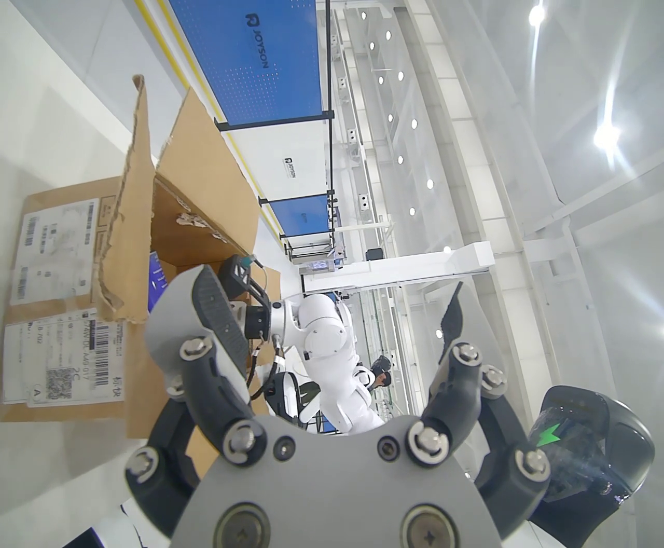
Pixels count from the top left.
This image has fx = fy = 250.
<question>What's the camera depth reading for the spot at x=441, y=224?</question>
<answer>19.4 ft</answer>
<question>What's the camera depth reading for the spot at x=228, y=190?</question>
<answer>1.3 ft</answer>
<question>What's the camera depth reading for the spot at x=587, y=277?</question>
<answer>12.6 ft</answer>
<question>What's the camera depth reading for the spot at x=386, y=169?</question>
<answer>23.2 ft</answer>
